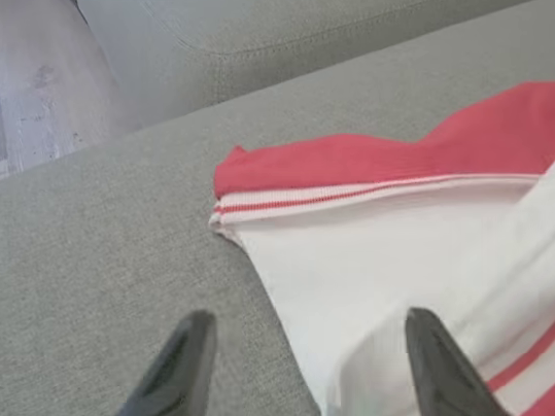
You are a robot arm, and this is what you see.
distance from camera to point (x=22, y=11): 1.792 meters
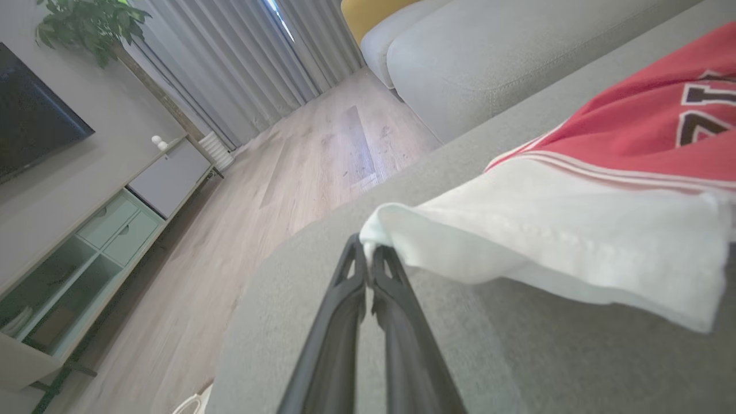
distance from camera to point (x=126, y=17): 2.115 meters
